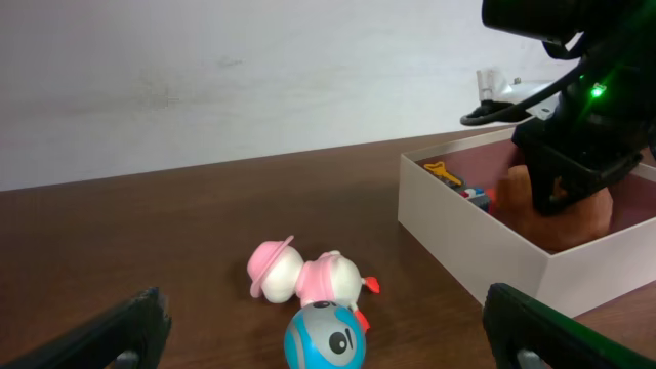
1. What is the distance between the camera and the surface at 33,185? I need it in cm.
57.6 cm
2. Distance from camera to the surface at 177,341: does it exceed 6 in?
yes
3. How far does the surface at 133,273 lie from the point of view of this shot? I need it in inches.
14.5 in
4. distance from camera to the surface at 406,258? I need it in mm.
360 mm
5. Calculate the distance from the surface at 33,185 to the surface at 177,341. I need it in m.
0.502 m
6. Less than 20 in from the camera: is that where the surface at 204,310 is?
yes
